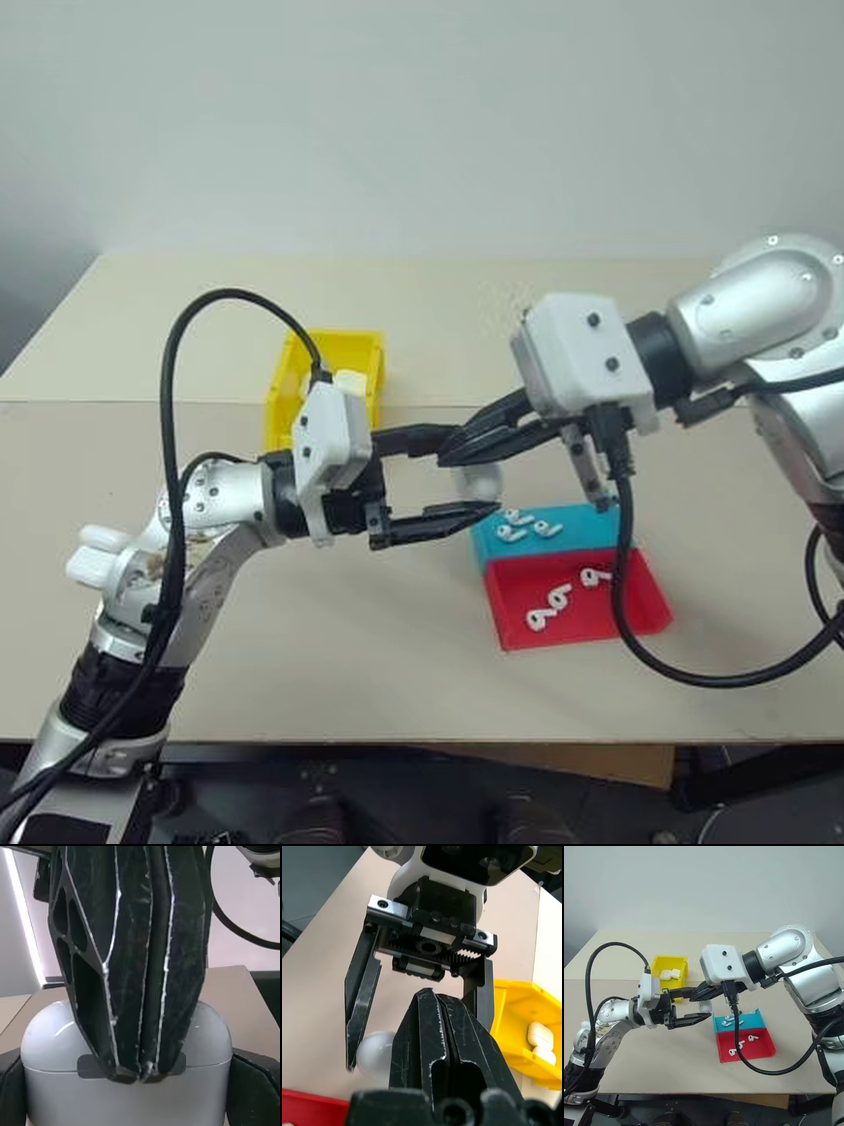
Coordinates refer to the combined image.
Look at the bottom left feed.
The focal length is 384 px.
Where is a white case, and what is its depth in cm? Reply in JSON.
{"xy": [125, 1098], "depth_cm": 8.8}
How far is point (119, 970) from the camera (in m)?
0.064
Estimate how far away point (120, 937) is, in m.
0.065
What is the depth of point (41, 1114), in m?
0.092
